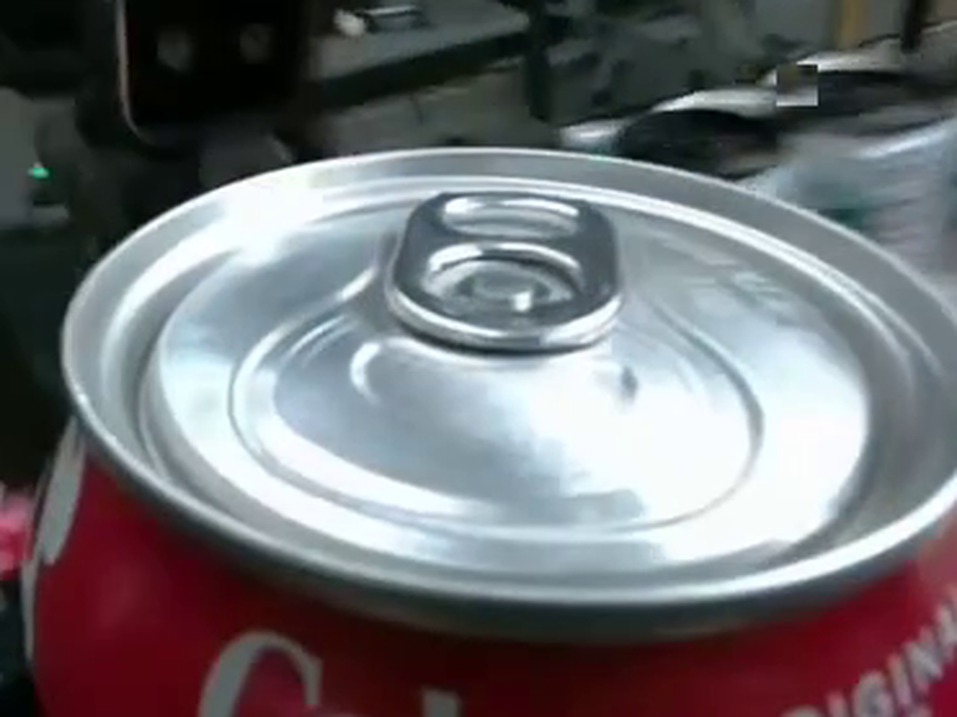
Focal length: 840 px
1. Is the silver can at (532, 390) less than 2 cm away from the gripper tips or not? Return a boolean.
False
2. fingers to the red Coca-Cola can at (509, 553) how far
From the end effector fingertips to the red Coca-Cola can at (509, 553) it is 5.5 cm.
